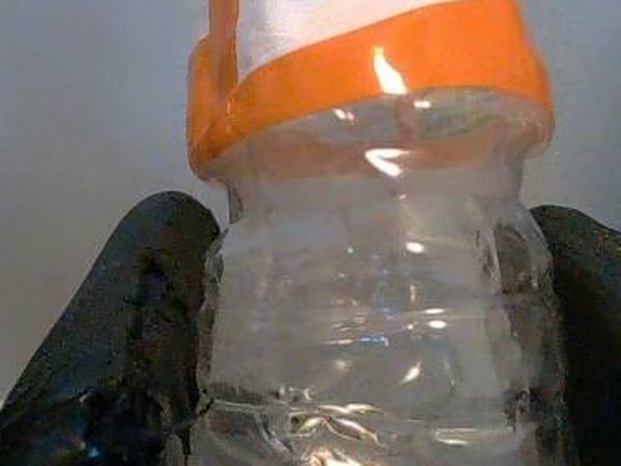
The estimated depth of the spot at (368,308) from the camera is 7.4 cm.
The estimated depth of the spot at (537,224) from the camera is 8.4 cm.
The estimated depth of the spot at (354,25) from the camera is 6.9 cm.
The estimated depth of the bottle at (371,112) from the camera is 6.9 cm.
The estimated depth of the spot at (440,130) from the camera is 7.2 cm.
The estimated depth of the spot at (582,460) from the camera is 7.5 cm.
